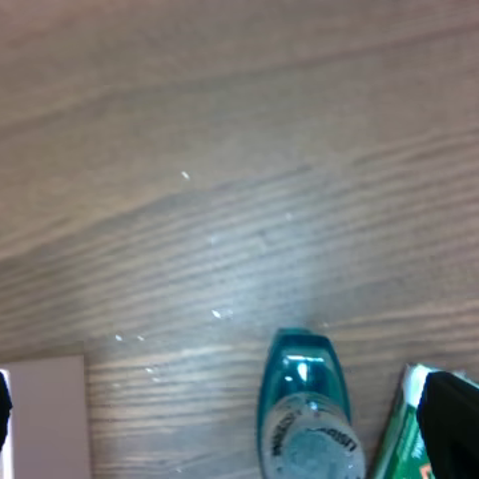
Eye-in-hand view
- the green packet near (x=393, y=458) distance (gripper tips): 9in
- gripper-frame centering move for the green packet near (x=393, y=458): 5in to the right, 7in down
